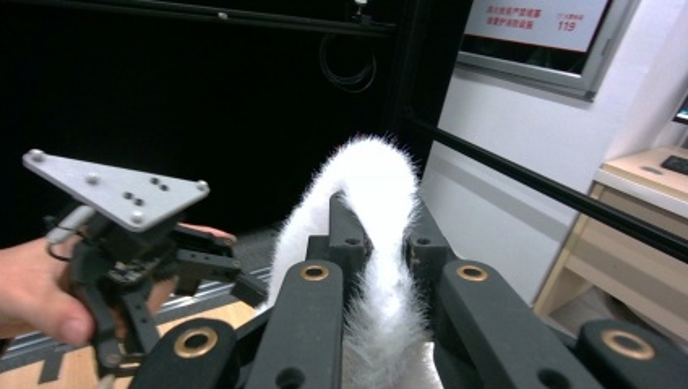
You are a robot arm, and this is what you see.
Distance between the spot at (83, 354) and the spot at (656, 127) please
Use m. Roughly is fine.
Somewhere around 1.7 m.
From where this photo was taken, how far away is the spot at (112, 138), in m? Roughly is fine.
Roughly 1.2 m from the viewpoint.
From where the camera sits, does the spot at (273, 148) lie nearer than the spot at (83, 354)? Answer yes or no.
no
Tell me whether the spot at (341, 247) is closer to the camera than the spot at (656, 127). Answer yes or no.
yes
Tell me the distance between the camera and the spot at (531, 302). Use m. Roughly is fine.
Around 1.4 m.
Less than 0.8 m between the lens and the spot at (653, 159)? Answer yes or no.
no
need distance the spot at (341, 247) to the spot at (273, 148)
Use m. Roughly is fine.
Just about 1.5 m.
